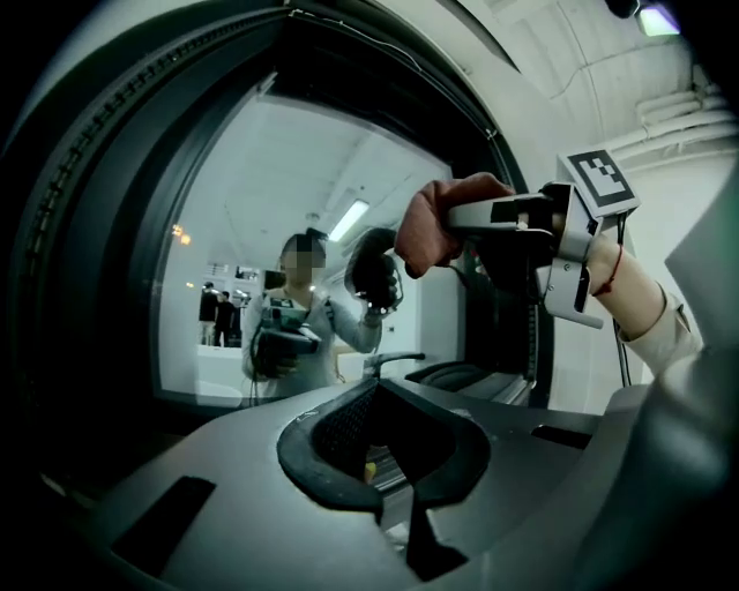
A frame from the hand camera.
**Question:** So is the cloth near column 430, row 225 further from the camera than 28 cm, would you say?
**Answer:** No

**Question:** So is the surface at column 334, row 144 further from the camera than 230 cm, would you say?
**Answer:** No

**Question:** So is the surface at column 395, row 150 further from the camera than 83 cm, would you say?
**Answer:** Yes

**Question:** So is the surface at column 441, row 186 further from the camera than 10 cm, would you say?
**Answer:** Yes

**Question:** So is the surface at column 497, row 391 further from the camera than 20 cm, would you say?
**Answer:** Yes

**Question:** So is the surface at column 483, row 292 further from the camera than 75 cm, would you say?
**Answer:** No

